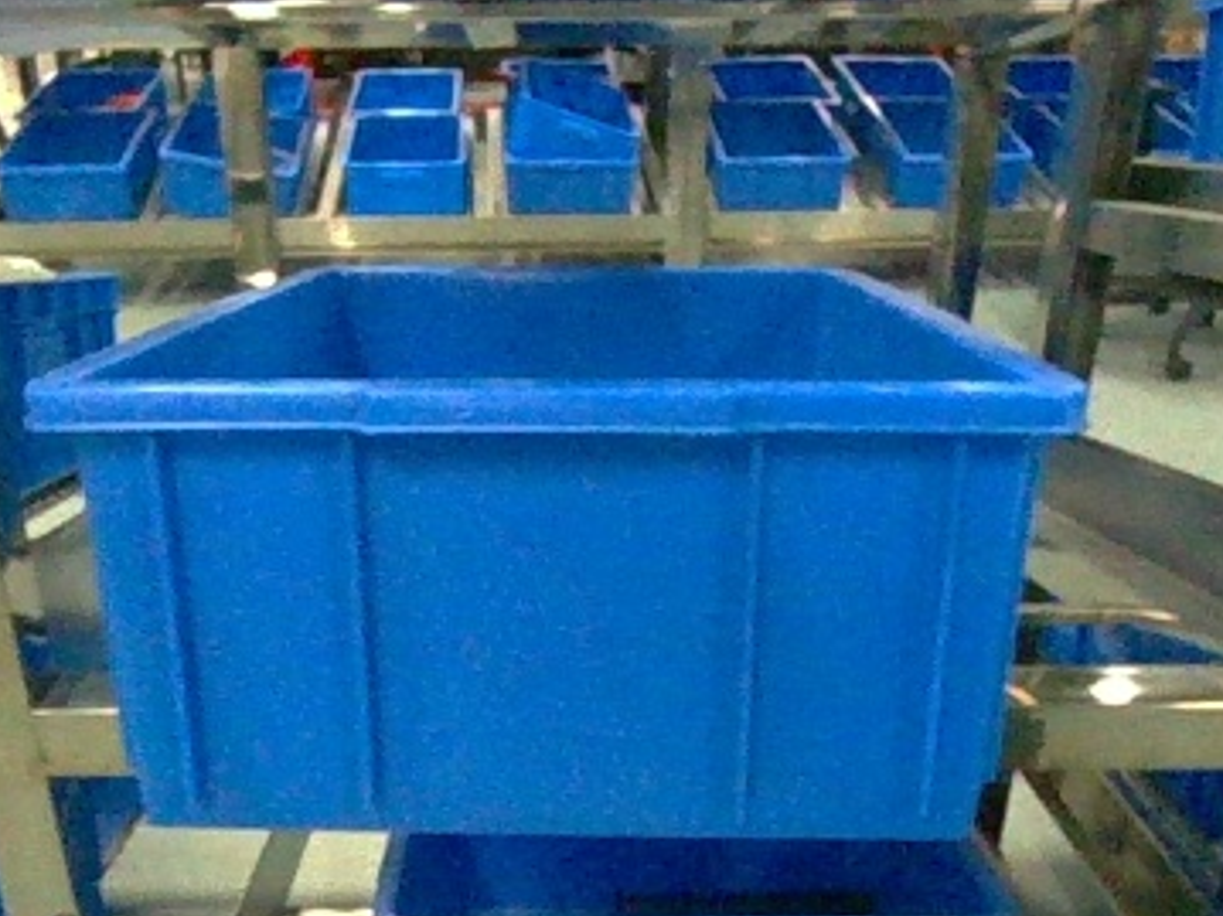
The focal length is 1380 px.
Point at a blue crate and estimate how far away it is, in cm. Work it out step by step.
Location: (499, 573)
Edges: (100, 553), (1023, 553)
Apparent size = 1023 - 100 = 923 px
Actual size ~ 31.8 cm
Distance = focal length * actual size / apparent size = 1380 * 31.8 / 923 = 47.5 cm
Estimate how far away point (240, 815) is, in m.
0.52
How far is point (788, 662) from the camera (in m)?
0.48
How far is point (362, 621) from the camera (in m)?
0.47
